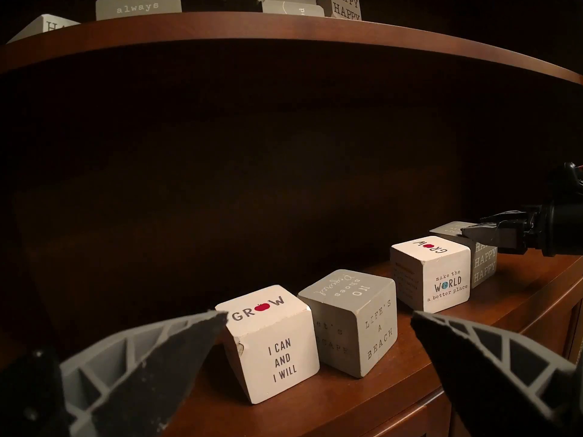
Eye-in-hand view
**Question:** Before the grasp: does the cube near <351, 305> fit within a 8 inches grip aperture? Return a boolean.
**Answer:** True

